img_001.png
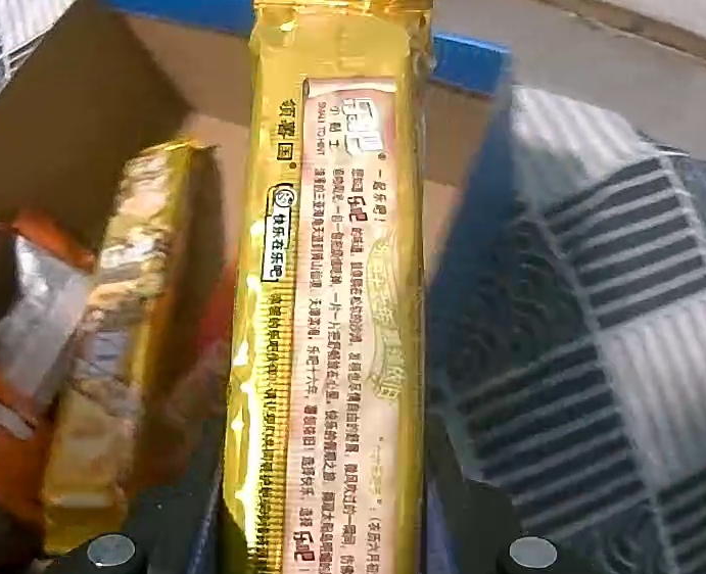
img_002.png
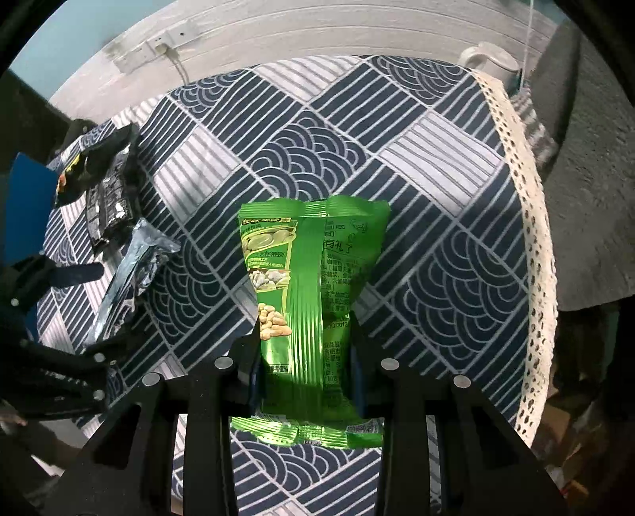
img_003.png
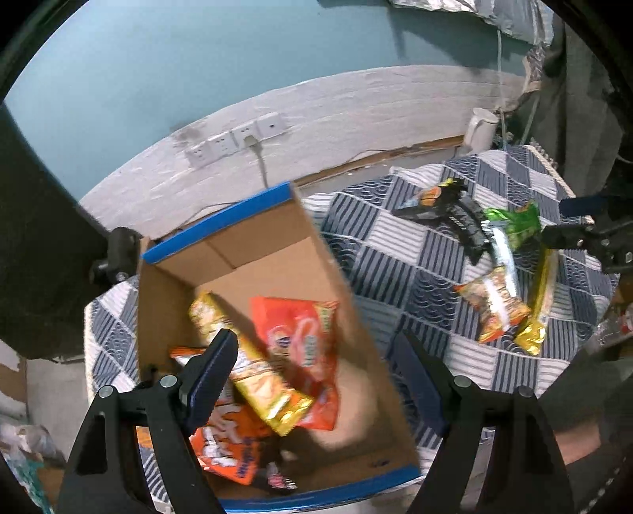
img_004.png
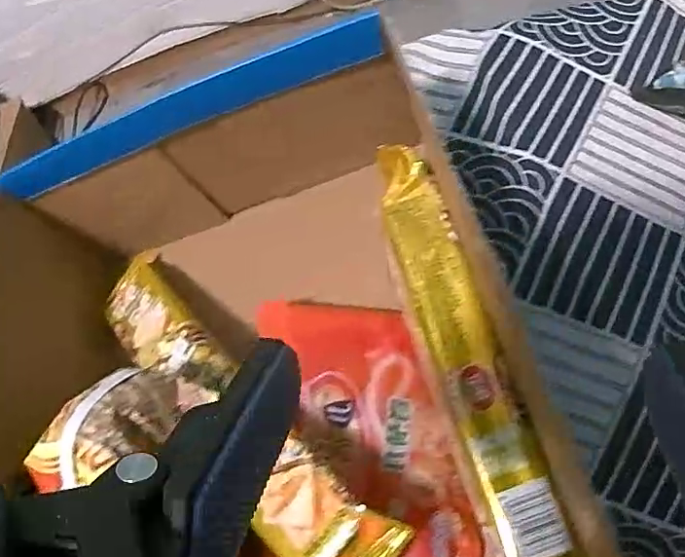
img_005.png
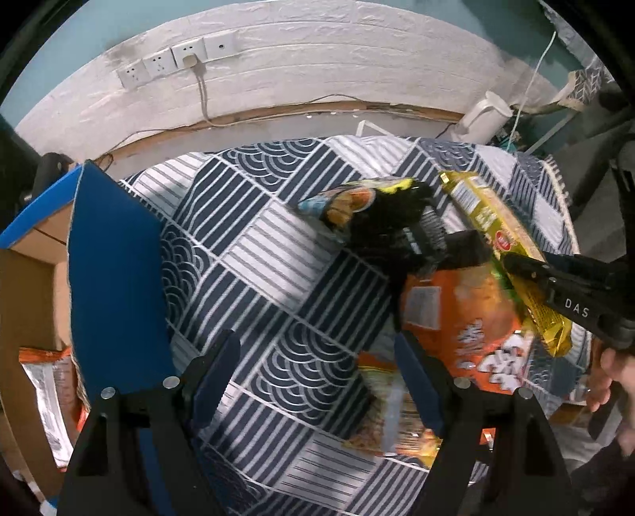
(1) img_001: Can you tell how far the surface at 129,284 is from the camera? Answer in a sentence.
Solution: The estimated depth of the surface at 129,284 from the camera is 273mm.
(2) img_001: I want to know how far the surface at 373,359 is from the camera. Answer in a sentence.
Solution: The picture puts the surface at 373,359 at a depth of 98mm.
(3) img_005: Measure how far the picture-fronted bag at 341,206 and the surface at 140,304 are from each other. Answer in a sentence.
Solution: The real-world distance between the picture-fronted bag at 341,206 and the surface at 140,304 is approximately 158mm.
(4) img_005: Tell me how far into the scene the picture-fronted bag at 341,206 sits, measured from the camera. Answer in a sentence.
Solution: The range from the camera to the picture-fronted bag at 341,206 is 150mm.
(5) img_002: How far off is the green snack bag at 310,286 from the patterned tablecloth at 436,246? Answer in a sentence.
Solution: As the crow flies, the patterned tablecloth at 436,246 to the green snack bag at 310,286 is 84mm.
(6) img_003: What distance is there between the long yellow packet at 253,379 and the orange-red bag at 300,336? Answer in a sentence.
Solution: From the long yellow packet at 253,379 to the orange-red bag at 300,336 it is 73mm.
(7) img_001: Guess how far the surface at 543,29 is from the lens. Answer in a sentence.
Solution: The distance from the camera to the surface at 543,29 comes out to 801mm.
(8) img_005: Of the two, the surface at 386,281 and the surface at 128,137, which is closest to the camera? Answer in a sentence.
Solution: From the camera's viewpoint, the closer of the surface at 386,281 and the surface at 128,137 is the surface at 386,281.
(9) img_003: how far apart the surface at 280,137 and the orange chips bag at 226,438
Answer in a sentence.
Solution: A string stretched from the surface at 280,137 to the orange chips bag at 226,438 would measure 821mm.
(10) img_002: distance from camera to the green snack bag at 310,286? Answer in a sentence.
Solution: The z-distance from the camera to the green snack bag at 310,286 is 98mm.
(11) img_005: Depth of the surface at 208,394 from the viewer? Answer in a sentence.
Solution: The range from the camera to the surface at 208,394 is 75mm.
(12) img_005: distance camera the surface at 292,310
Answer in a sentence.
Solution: The distance from the camera to the surface at 292,310 is 193mm.
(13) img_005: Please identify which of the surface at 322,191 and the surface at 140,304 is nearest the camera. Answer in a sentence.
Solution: Of the surface at 322,191 and the surface at 140,304, the camera is closer to the surface at 140,304.
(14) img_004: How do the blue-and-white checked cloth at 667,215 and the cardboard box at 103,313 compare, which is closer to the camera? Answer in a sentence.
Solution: Looking at the blue-and-white checked cloth at 667,215 and the cardboard box at 103,313, what sits nearer the lens is the blue-and-white checked cloth.
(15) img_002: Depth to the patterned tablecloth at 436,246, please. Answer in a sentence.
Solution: The z-distance from the camera to the patterned tablecloth at 436,246 is 130mm.
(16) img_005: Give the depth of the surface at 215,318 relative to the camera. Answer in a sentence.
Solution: The distance between the lens and the surface at 215,318 is 176mm.
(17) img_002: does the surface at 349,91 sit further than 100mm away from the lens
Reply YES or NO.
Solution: YES.
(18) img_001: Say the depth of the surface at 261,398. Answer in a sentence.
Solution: Along the camera's viewing axis, the surface at 261,398 is 97mm out.
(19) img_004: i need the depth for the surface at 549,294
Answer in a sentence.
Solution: Along the camera's viewing axis, the surface at 549,294 is 278mm out.
